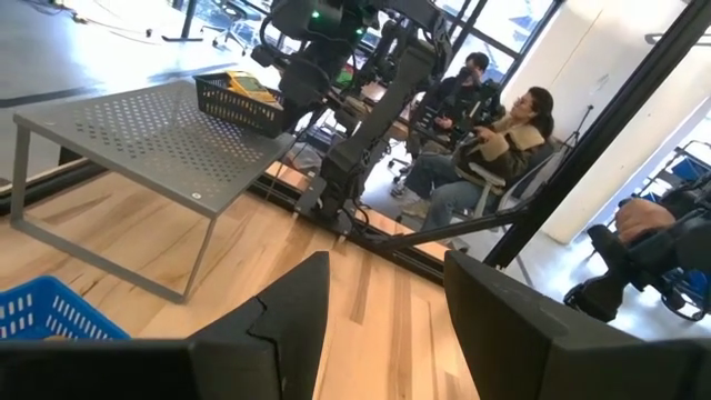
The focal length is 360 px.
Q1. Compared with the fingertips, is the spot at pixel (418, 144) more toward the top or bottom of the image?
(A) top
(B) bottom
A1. (A)

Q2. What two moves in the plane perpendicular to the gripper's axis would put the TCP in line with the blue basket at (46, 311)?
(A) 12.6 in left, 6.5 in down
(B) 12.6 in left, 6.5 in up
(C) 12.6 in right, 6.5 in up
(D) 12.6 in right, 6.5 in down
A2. (A)

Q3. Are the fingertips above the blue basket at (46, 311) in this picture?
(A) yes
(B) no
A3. (A)

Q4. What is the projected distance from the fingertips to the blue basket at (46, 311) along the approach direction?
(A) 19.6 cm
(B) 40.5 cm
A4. (A)

